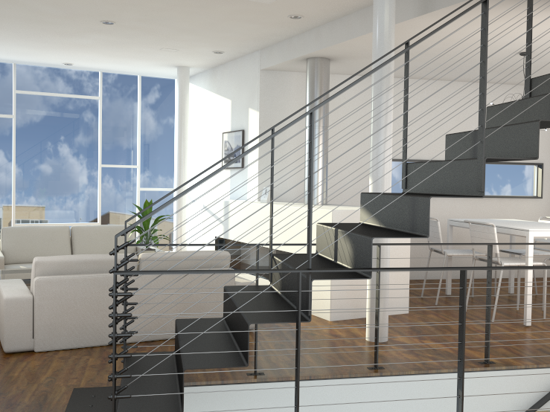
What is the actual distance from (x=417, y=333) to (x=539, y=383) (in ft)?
3.18

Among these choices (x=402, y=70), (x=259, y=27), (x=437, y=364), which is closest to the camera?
(x=437, y=364)

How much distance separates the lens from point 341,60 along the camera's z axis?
6167 millimetres

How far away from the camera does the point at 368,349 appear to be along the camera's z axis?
413 cm

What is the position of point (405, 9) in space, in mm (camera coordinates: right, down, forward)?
(923, -1386, 4599)

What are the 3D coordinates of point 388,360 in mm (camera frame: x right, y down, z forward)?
(676, 916, 3888)

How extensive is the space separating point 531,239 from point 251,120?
3.26 metres

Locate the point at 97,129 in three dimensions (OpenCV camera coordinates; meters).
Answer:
(-2.26, -0.98, 8.53)

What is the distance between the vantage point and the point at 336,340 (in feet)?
14.3

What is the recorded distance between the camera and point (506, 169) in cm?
745

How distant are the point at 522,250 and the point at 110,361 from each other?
4.61m

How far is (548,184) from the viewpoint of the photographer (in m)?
7.45

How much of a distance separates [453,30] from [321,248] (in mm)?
2337

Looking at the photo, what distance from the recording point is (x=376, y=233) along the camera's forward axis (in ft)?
9.21

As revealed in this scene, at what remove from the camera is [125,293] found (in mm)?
2424

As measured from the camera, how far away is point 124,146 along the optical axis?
8.70 m

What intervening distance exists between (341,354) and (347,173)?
3.27 metres

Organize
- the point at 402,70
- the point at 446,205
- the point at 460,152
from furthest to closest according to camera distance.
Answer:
the point at 446,205 → the point at 402,70 → the point at 460,152

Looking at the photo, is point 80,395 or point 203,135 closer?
point 80,395

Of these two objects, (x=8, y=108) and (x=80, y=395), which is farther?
(x=8, y=108)

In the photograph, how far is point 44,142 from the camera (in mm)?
8260

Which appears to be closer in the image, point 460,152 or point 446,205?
point 460,152

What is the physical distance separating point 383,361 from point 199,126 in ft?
17.0
